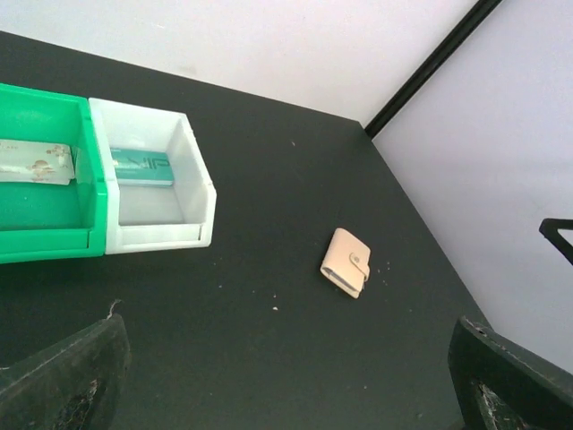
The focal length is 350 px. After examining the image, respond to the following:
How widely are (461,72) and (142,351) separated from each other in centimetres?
88.8

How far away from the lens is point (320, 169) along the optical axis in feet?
2.395

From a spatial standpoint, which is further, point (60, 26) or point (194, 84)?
point (194, 84)

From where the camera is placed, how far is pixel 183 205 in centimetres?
46.8

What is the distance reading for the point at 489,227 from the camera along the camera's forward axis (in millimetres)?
786

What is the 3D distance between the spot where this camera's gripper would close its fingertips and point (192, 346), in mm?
319

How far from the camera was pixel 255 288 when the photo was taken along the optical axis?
46.8 centimetres

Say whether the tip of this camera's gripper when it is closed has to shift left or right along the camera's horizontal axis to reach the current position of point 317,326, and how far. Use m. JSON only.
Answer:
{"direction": "right", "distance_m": 0.041}

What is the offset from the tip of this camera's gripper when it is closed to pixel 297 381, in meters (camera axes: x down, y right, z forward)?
(0.163, 0.012, 0.325)

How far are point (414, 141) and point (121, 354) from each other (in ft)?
3.123

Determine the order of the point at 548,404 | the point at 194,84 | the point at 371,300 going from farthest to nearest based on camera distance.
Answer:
the point at 194,84, the point at 371,300, the point at 548,404

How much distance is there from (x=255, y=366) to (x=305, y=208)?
300 millimetres

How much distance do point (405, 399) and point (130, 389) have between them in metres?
0.367

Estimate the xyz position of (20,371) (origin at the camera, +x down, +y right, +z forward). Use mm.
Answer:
(28, -49, 64)

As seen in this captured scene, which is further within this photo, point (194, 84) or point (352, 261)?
point (194, 84)

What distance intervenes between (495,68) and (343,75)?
1.106 ft

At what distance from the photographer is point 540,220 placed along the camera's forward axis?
713 mm

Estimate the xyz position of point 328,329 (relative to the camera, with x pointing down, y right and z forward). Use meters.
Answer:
(0.156, 0.057, 0.492)

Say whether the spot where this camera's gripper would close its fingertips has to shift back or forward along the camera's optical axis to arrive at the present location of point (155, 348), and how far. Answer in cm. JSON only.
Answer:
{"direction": "forward", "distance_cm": 26.1}

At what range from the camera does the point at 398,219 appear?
77.8 cm

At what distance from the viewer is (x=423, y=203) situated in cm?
90.7

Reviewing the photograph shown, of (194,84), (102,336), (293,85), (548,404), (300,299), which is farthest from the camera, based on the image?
(293,85)

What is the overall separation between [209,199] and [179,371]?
0.626ft

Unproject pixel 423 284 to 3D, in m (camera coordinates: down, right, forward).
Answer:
(0.129, 0.264, 0.681)

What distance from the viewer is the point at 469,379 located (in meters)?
0.085

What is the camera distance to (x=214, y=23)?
614mm

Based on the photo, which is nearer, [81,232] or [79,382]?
[79,382]
